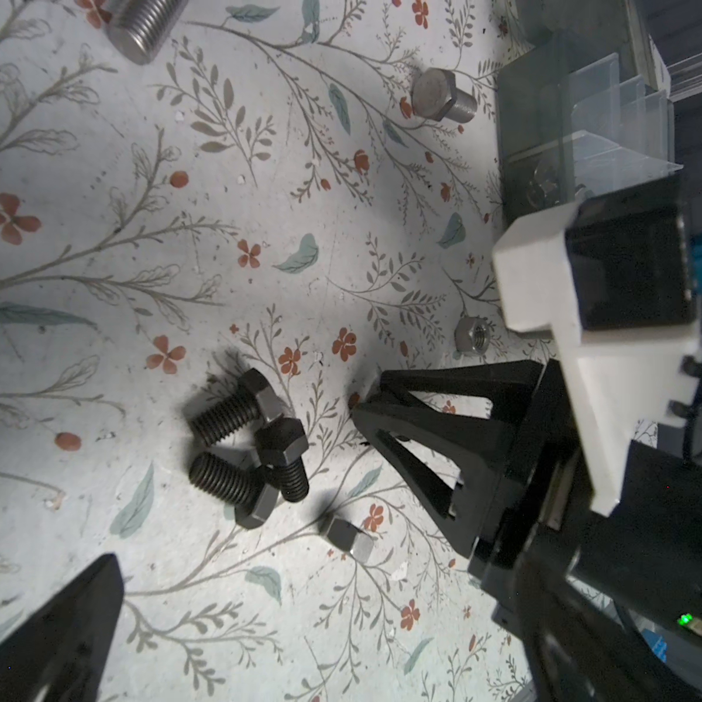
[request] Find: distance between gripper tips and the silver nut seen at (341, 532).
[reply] 0.100m.
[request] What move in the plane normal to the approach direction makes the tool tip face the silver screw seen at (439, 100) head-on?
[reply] Right 0.074m, up 0.107m.
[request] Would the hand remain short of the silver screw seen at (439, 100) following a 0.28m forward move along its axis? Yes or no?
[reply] No.
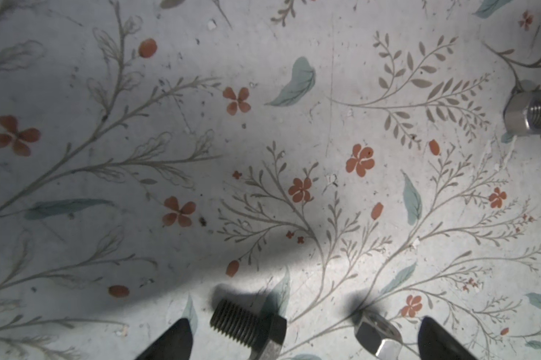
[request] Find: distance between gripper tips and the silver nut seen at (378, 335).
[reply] 0.055m.
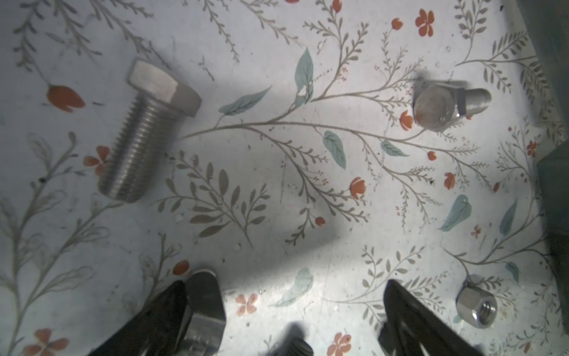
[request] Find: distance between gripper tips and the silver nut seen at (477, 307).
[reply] 0.152m.
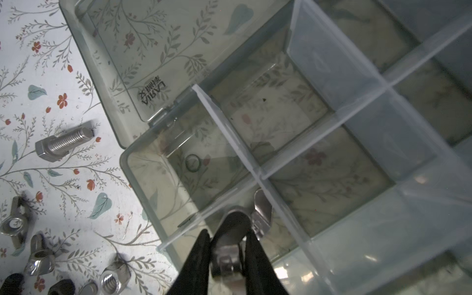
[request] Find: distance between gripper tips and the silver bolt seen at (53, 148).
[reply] 0.202m.
